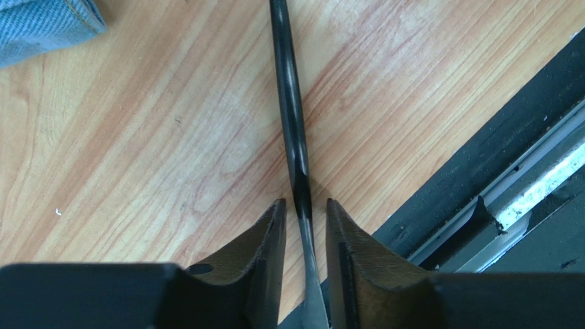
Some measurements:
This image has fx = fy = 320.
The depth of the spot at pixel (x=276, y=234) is 0.116 m.
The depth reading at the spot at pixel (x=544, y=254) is 0.156 m.
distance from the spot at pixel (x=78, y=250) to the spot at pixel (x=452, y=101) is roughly 0.191 m
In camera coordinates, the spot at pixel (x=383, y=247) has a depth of 0.089 m.
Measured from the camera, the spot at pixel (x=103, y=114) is 0.139 m away.
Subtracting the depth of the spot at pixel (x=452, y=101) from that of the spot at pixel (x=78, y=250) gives 0.032 m.
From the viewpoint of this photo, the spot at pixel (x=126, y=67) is 0.132 m away.
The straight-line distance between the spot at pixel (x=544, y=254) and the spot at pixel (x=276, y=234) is 0.141 m.
